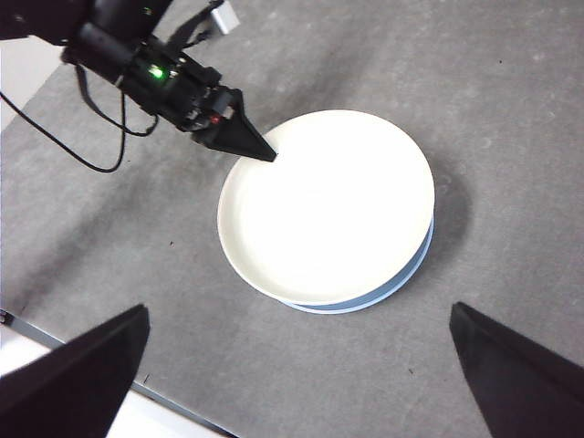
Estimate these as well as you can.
**Robot self-check: advance 60 centimeters in gripper direction; still short of the white plate at pixel (324, 203)?
A: No
B: Yes**
A

**Robot self-check: advance 9 centimeters in gripper direction; still short of the blue plate at pixel (402, 277)?
A: Yes
B: No**
A

**So if I just push forward from here, do I pass within 4 centimeters of the white plate at pixel (324, 203)?
A: Yes
B: No**
B

**hmm, the blue plate at pixel (402, 277)... left of my hand or right?
A: right
B: left**
A

